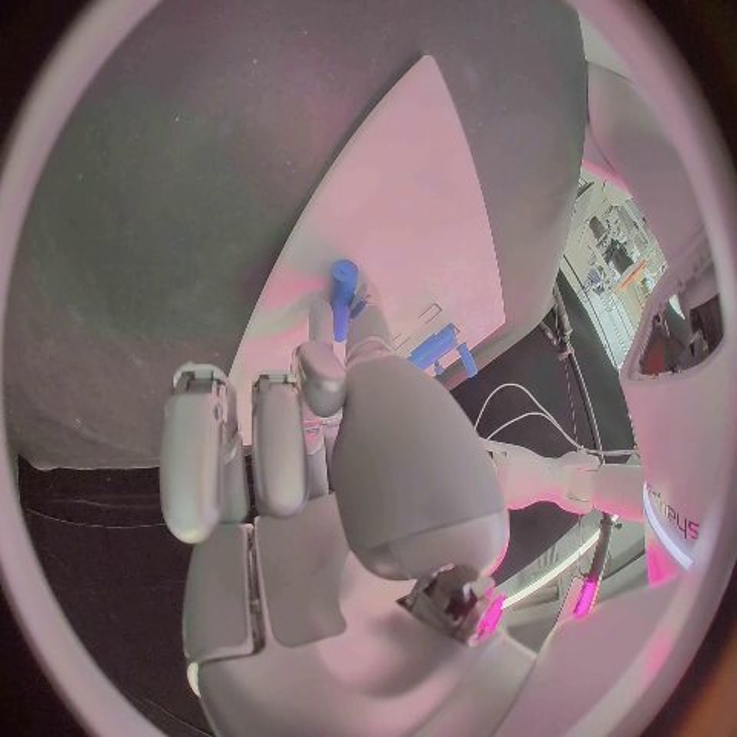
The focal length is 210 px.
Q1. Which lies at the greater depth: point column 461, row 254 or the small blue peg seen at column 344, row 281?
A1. point column 461, row 254

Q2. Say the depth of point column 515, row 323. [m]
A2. approximately 0.389 metres

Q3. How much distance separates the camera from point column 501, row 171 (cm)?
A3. approximately 9.1 centimetres

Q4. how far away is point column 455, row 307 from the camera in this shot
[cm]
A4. approximately 20.7 centimetres

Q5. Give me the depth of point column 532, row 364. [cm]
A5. approximately 59.9 centimetres

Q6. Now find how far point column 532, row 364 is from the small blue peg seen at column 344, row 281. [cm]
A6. approximately 80.0 centimetres

